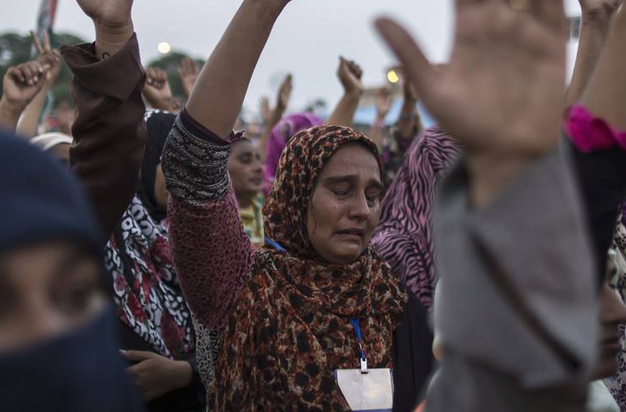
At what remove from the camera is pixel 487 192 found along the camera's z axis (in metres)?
0.92

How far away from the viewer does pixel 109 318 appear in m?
1.04

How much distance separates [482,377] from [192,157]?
1325 mm

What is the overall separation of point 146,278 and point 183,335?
0.25 m

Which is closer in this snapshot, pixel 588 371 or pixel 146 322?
pixel 588 371

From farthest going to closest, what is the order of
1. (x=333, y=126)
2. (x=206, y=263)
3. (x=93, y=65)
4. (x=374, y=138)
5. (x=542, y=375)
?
(x=374, y=138) → (x=333, y=126) → (x=206, y=263) → (x=93, y=65) → (x=542, y=375)

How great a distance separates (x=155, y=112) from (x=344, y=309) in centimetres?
190

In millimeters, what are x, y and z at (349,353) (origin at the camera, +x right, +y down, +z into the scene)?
(102, 422, 2396)

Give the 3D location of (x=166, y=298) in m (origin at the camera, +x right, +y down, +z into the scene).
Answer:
(-0.55, 0.35, 3.08)

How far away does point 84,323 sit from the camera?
996 mm

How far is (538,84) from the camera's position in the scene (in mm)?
916

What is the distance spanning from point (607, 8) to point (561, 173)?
1.63 meters

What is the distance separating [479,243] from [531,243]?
0.05 m

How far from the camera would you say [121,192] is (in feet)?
6.72

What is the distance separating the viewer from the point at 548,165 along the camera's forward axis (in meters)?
0.91

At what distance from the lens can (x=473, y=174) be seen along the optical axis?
3.09ft

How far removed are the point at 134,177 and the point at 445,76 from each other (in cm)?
129

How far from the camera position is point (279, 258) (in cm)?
264

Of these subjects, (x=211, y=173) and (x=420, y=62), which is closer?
(x=420, y=62)

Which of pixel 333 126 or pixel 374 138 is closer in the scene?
pixel 333 126

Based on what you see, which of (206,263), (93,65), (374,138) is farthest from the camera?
(374,138)

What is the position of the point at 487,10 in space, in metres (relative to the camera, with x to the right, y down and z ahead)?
(0.19, -0.21, 0.93)

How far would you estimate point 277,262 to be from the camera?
8.60ft
